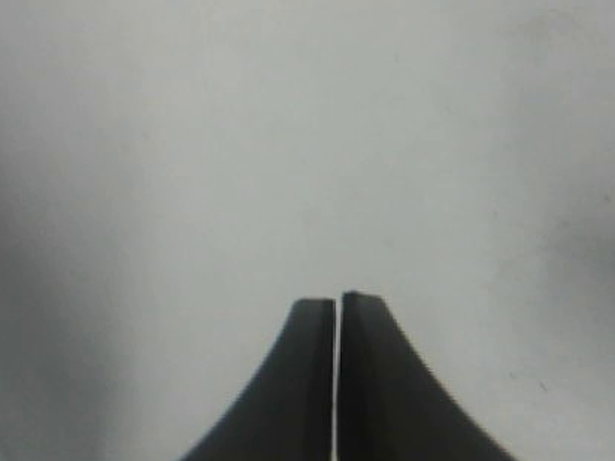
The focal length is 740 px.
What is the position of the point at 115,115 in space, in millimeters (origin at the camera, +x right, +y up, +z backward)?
(-68, 41, -265)

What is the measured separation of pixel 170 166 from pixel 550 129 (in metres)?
0.125

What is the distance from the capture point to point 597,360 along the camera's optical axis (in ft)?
0.599

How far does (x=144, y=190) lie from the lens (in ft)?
0.845

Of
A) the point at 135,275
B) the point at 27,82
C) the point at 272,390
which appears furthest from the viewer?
the point at 27,82

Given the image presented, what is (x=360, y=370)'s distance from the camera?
94mm

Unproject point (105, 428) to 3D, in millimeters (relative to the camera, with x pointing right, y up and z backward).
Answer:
(-68, -66, -264)

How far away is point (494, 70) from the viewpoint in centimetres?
19.5

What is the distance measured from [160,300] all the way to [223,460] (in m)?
0.181

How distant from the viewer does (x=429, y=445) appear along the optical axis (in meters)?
0.078

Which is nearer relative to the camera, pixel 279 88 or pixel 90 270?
pixel 279 88

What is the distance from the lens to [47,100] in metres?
0.283

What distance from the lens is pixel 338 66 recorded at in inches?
8.63

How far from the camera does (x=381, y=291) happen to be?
21.2cm

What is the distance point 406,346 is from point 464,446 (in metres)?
0.024

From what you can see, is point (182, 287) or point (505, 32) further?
point (182, 287)

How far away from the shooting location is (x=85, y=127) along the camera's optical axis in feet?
0.892

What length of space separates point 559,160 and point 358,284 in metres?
0.066

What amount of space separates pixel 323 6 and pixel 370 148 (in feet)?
0.155

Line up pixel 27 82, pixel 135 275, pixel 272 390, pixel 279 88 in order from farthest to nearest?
pixel 27 82
pixel 135 275
pixel 279 88
pixel 272 390

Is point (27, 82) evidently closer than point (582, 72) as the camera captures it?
No

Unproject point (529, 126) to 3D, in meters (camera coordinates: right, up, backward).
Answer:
(0.057, 0.027, -0.190)

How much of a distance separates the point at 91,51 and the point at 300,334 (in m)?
0.203
